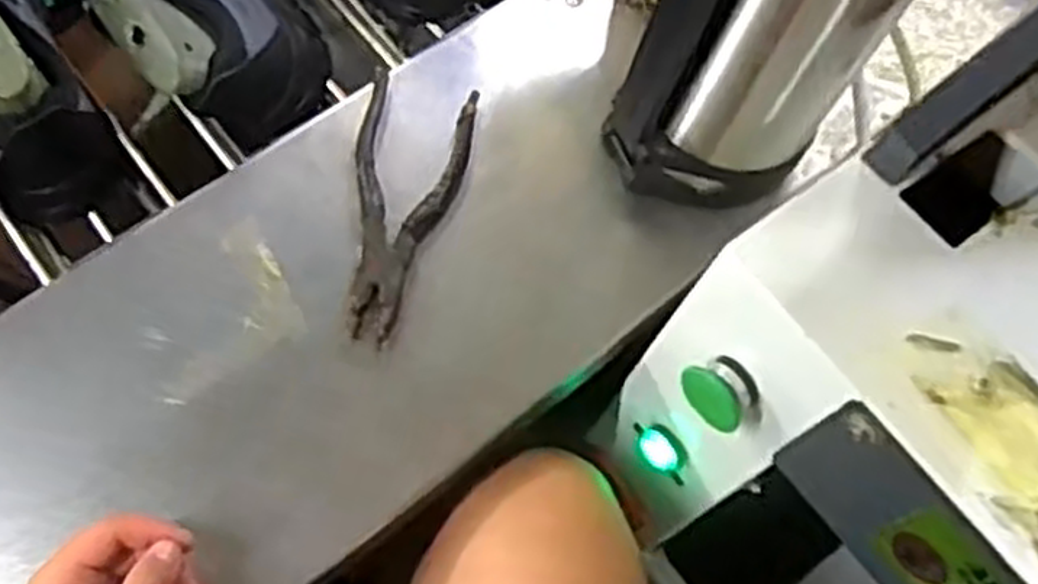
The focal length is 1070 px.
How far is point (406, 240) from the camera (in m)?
0.67
